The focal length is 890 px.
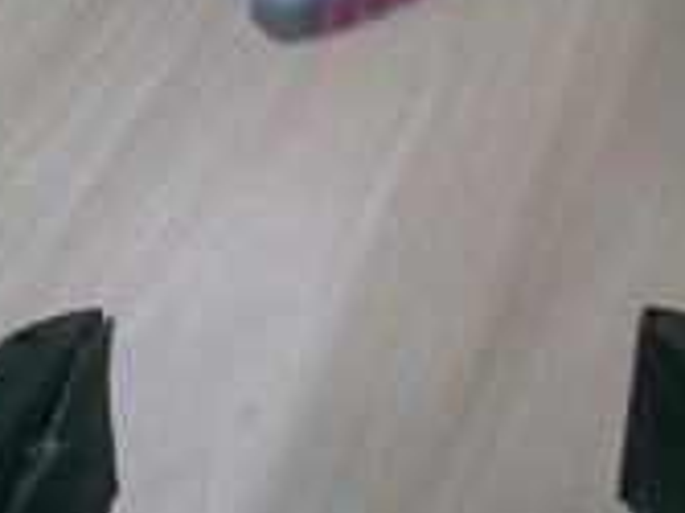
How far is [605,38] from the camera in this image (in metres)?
0.249

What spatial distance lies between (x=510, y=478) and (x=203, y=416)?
69 millimetres

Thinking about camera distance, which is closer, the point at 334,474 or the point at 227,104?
the point at 334,474

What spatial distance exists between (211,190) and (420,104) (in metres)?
0.059

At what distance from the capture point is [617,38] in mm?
250

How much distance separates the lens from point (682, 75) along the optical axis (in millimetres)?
247

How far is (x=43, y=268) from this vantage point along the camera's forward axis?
20.3 cm

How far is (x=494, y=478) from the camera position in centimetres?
19.5

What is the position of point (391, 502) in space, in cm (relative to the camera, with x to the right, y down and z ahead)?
(1.0, 5.3, 19.0)

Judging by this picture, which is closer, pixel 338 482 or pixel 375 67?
pixel 338 482

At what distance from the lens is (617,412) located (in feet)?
0.671

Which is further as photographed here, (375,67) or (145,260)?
(375,67)

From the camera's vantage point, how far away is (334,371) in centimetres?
20.1

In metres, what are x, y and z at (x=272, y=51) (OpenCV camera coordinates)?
(-0.019, -0.053, 0.236)

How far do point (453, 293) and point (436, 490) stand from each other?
0.047 metres

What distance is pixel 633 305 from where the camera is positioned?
0.216m

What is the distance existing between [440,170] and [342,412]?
2.65 inches

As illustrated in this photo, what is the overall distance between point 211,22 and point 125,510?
0.128 metres

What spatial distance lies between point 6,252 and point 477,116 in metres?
0.122

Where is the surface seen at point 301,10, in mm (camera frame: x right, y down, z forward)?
(-5, -26, 96)

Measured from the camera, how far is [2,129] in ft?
0.713
